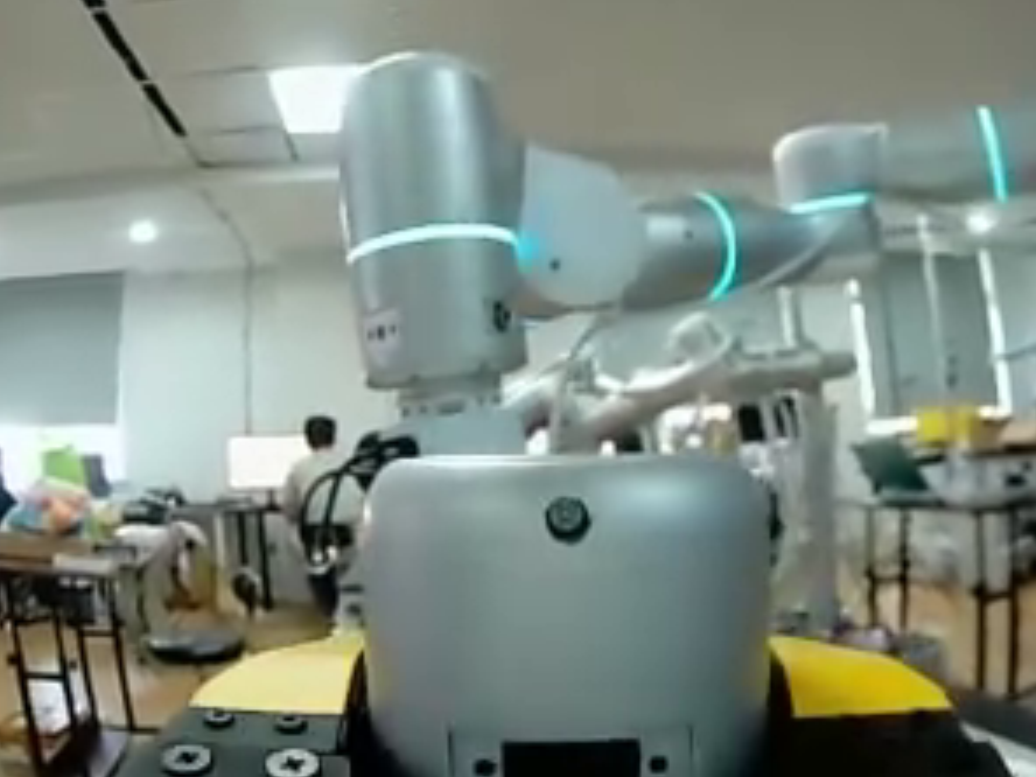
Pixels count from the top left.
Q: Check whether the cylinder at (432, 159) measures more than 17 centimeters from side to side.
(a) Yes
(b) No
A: b
